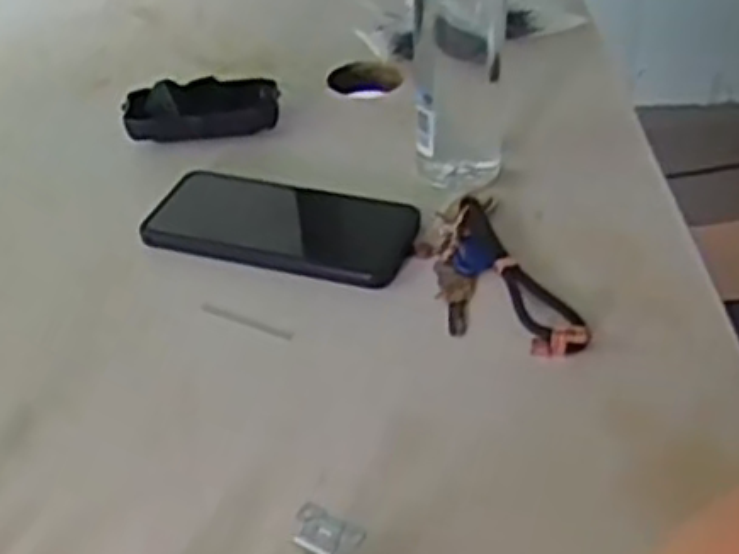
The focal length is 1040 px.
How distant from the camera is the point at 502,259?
62.2 cm

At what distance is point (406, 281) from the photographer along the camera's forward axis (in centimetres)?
61.8

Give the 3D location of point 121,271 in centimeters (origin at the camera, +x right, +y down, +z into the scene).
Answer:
(-15.4, -0.4, 64.2)

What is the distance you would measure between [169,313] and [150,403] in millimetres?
77

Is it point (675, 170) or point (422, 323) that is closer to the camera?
point (422, 323)

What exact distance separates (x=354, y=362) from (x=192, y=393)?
8.7cm

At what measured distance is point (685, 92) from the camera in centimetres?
250.9

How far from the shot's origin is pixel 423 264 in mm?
633

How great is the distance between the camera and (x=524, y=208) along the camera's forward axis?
2.178 feet

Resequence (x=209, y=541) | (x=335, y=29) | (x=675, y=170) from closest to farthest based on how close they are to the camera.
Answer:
(x=209, y=541), (x=335, y=29), (x=675, y=170)

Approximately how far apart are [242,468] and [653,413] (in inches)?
8.14

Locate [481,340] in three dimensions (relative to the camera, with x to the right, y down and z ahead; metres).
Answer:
(0.062, 0.035, 0.580)

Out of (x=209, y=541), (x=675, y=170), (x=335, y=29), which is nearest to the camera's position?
(x=209, y=541)

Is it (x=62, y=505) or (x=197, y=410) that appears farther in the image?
(x=197, y=410)

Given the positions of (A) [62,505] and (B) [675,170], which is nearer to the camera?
(A) [62,505]

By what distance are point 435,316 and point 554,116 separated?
1.006ft

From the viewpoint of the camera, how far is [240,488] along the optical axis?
50.2 centimetres

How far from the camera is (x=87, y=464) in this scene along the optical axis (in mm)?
510

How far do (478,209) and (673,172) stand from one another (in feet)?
6.073

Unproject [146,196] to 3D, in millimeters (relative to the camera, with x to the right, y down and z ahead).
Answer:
(-151, -55, 702)

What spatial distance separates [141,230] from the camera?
0.661 m

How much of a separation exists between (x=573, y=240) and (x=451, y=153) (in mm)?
117

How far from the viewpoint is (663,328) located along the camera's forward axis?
57.7 centimetres
